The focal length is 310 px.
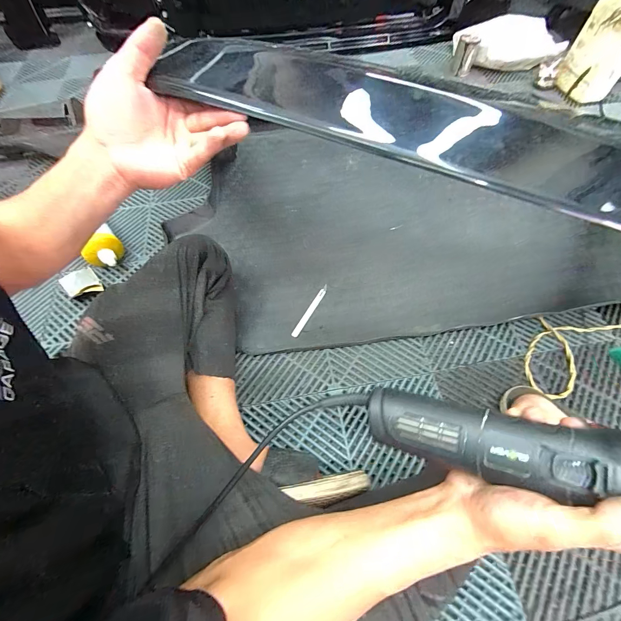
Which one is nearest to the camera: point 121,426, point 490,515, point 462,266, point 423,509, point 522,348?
point 490,515

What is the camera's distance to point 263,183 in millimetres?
871

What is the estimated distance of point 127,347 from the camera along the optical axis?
1.577 feet

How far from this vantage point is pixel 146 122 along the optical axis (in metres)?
0.290

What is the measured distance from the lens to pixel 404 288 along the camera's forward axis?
690mm

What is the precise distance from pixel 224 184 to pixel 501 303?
76.6cm

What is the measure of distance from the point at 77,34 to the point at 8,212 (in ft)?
5.799

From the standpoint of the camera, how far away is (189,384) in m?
0.518

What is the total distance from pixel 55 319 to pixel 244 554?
667 millimetres

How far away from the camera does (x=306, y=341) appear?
2.053 feet

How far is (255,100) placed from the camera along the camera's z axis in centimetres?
27.0

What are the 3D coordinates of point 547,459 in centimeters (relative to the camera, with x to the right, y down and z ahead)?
(18.2, 11.5, 23.5)

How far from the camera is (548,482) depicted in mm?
233

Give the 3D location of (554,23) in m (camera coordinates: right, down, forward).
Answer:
(0.985, -1.160, 1.235)

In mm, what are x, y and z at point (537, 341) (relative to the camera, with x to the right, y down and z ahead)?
(461, 62, 621)

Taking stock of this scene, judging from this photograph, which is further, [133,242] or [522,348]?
[133,242]

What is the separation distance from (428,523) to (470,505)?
0.129 ft

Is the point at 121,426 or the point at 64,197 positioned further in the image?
the point at 121,426

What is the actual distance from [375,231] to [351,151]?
0.954 ft

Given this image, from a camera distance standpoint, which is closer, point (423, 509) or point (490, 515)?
point (490, 515)

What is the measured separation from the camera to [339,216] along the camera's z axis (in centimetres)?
79.7

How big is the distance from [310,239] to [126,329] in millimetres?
448

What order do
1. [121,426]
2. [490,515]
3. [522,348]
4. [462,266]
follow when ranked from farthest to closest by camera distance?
1. [462,266]
2. [522,348]
3. [121,426]
4. [490,515]
